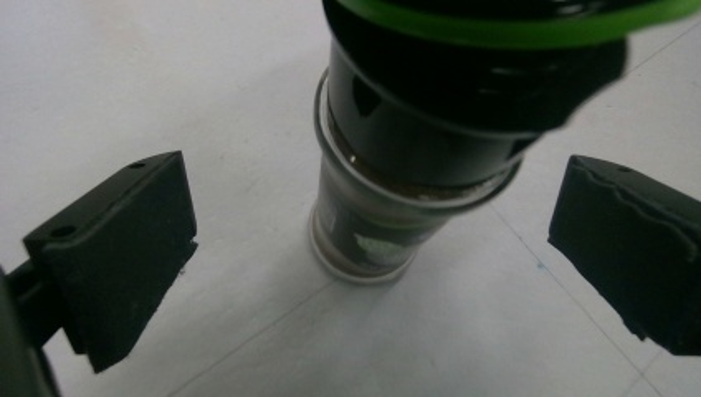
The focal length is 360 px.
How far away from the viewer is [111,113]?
0.151m

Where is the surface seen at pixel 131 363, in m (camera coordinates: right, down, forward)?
(-0.071, 0.053, 0.115)

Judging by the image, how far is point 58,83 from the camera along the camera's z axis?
0.154 metres

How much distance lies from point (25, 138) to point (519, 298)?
20.5 centimetres

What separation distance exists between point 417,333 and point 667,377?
9.4 centimetres

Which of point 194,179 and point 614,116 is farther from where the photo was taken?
point 614,116

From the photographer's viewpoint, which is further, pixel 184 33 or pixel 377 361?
pixel 184 33

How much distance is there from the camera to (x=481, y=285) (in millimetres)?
138

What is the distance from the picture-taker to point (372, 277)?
0.416 feet

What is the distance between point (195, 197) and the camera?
0.459 feet

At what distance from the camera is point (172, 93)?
0.521ft

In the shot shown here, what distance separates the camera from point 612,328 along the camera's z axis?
0.449ft

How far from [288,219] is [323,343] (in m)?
0.048

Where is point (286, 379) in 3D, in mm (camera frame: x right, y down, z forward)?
(-21, 60, 118)

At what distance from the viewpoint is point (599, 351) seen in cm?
13.3

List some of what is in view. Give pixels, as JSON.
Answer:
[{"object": "small jar", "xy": [389, 189]}]

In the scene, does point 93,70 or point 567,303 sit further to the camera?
point 93,70

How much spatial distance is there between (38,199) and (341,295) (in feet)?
0.388
